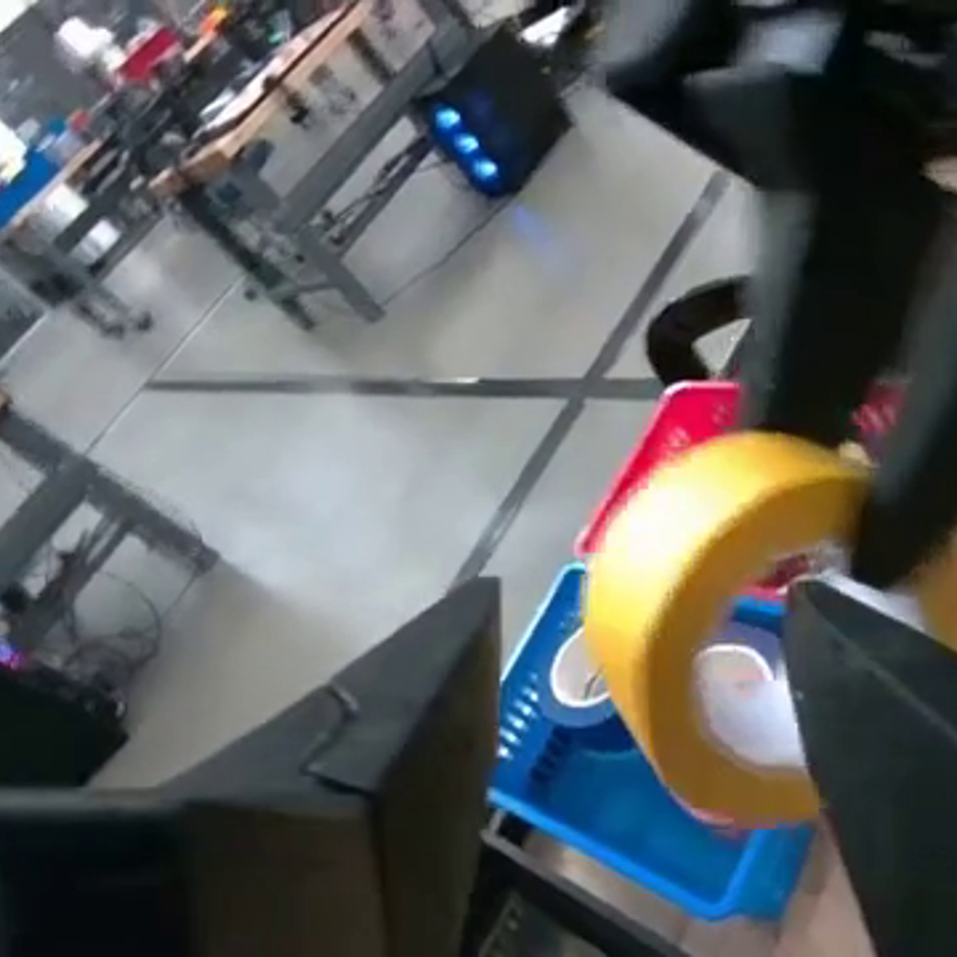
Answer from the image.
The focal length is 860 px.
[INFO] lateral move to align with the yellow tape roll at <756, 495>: Right by 0.6 inches
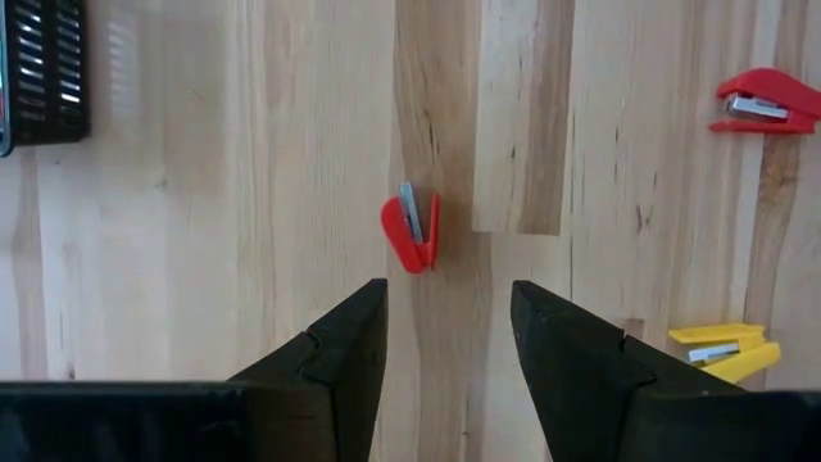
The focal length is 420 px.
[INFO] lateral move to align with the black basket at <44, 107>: Left by 7.8 inches
